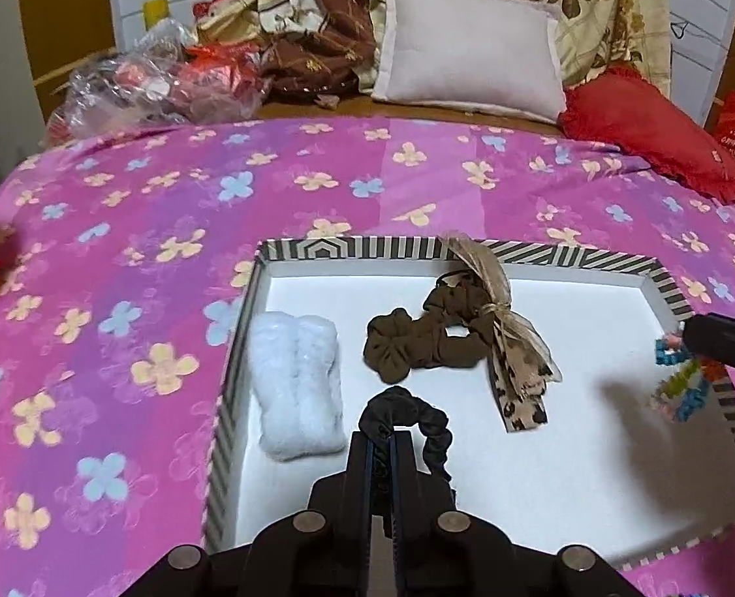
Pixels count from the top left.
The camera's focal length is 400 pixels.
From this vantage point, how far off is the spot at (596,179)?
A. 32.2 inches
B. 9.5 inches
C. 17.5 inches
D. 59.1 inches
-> C.
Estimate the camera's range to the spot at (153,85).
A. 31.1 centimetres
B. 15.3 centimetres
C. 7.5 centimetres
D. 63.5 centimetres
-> D.
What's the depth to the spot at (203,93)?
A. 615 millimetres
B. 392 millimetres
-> A.
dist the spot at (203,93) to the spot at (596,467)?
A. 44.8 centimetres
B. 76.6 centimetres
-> B.
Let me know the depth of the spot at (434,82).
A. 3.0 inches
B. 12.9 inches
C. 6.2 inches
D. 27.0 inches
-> D.
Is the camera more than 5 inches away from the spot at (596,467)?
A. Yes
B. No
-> A.
